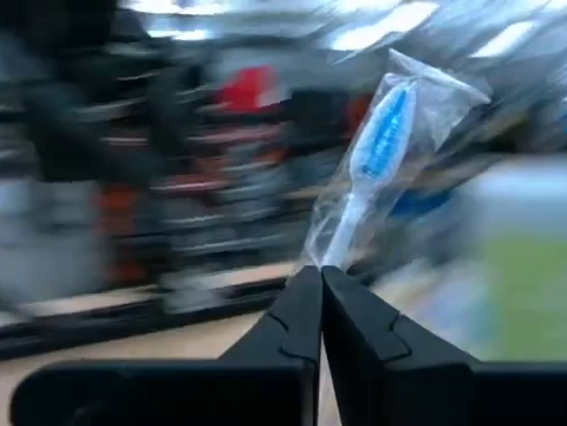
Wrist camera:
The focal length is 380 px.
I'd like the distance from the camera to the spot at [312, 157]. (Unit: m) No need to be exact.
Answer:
approximately 2.47 m
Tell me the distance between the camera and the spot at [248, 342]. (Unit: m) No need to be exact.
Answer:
approximately 0.06 m
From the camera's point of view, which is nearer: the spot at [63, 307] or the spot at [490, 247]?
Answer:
the spot at [490, 247]
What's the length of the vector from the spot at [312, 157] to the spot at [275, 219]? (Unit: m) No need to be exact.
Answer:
approximately 0.46 m
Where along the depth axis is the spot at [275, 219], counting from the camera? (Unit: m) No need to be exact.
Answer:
approximately 2.46 m
